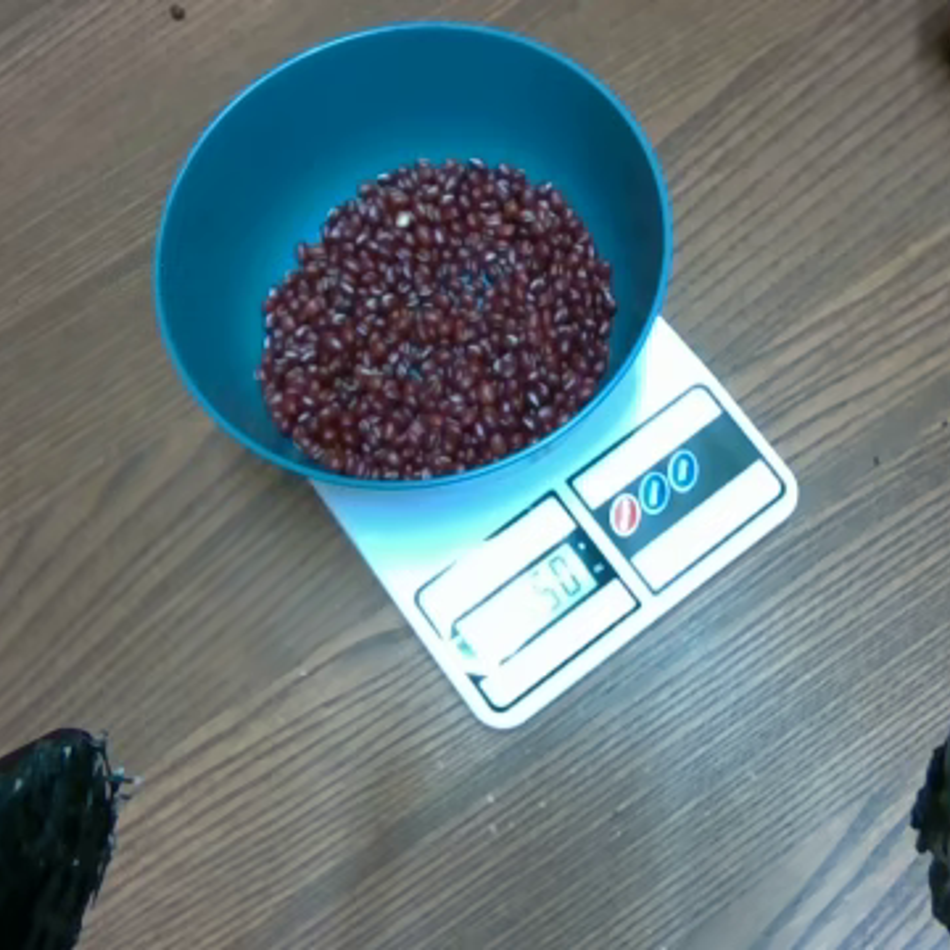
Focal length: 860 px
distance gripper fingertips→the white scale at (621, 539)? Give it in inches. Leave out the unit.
9.4

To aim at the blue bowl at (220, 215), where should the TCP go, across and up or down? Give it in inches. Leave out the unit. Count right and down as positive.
[-4.3, -0.9]

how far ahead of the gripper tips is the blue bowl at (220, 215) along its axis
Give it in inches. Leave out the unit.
9.5

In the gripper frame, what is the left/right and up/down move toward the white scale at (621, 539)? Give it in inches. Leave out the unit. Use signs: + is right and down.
[1.4, 3.7]

